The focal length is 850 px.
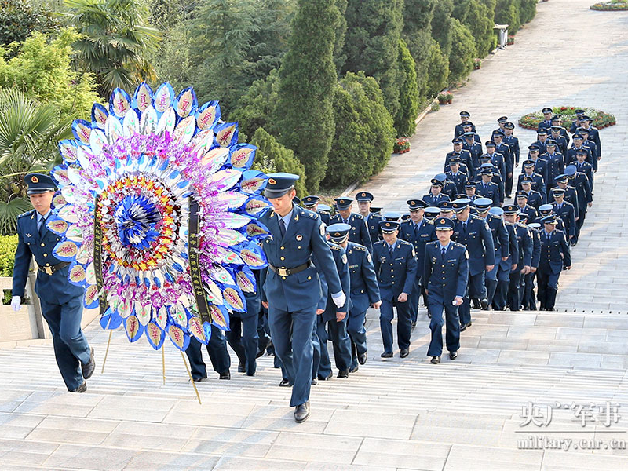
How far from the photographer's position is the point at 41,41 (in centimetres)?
1563

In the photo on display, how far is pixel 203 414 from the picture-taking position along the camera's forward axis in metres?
6.18

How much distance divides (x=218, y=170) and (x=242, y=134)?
1492 cm

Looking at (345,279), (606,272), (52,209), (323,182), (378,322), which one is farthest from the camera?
(323,182)

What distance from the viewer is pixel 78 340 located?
7.09 m

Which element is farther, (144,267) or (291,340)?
(291,340)

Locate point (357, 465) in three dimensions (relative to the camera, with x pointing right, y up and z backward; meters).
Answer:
(0.27, -1.42, -5.27)

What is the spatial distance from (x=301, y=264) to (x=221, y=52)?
18.4m

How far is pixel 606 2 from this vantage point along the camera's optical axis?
162 ft

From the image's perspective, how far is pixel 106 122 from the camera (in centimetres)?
581

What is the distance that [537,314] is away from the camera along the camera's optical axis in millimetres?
11306

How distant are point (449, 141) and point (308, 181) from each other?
26.6ft

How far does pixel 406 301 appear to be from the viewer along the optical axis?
9900 millimetres

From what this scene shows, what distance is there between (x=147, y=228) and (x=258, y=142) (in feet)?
42.5

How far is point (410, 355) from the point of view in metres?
10.3

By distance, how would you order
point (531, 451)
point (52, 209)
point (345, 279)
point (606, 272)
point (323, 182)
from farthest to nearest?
point (323, 182), point (606, 272), point (345, 279), point (52, 209), point (531, 451)

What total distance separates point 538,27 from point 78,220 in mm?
42757

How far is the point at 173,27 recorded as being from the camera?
101 ft

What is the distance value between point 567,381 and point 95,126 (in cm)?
491

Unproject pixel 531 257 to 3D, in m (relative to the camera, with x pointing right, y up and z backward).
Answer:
(3.32, -0.34, -13.02)

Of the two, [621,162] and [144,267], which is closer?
[144,267]

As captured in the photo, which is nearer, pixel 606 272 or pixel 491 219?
pixel 491 219

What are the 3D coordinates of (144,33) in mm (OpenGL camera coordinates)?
(-3478, 4136, -17409)
